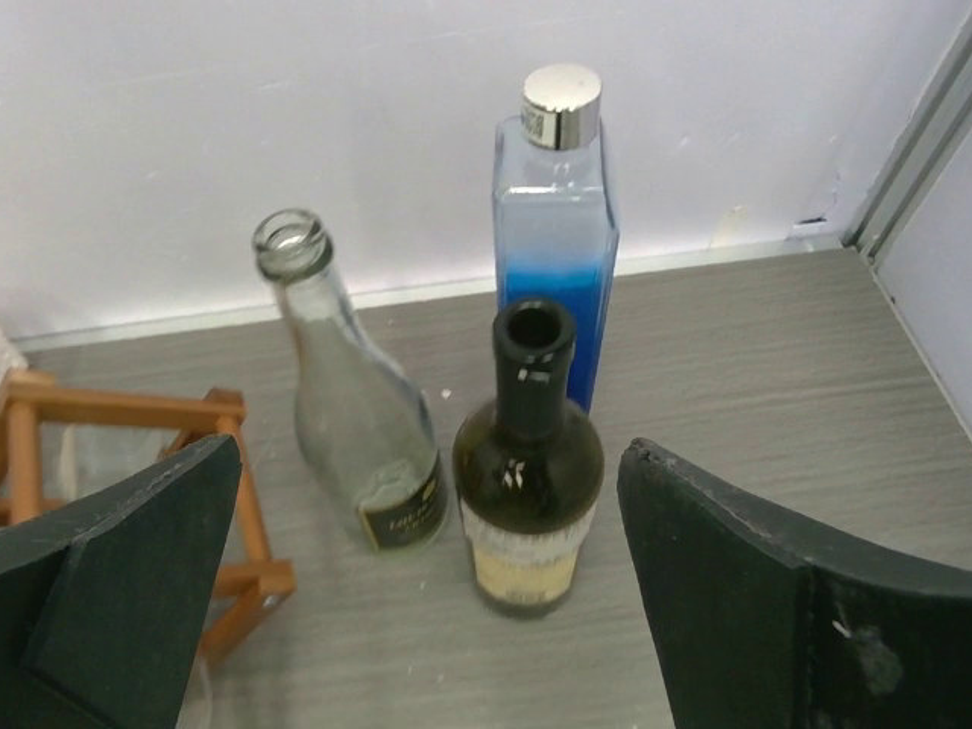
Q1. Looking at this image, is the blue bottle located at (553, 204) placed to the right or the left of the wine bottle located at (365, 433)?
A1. right

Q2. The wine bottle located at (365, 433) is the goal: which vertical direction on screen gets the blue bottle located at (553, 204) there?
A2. down

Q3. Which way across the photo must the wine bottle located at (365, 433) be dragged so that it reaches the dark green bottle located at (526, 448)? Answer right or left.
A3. right

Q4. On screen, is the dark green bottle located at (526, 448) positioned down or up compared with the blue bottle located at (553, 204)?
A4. down

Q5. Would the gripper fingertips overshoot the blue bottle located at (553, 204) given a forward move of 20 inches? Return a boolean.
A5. True

